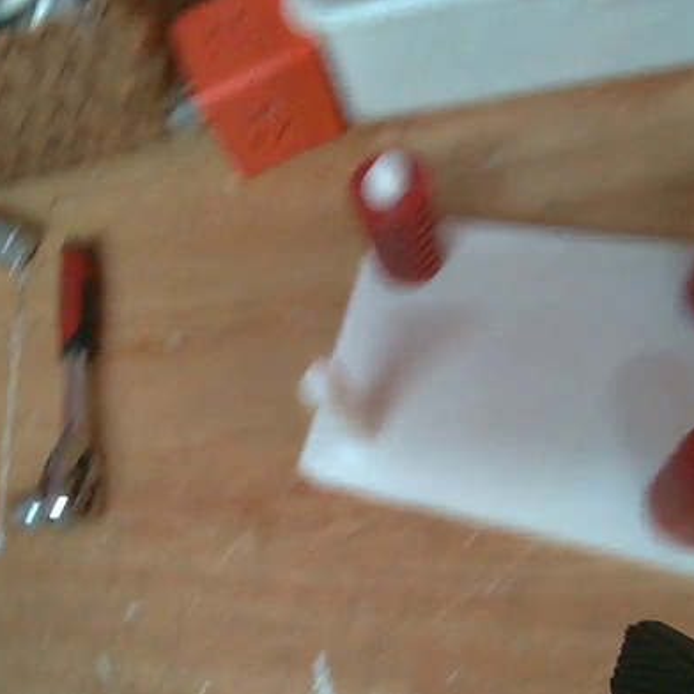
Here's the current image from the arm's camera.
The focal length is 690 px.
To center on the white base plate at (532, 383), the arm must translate right.
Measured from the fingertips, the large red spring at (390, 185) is 189 millimetres away.
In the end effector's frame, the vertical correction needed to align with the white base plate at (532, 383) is 33 millimetres down.
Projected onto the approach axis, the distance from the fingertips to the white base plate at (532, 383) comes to 170 millimetres.
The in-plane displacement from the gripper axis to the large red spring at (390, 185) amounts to 33 millimetres right and 37 millimetres up.
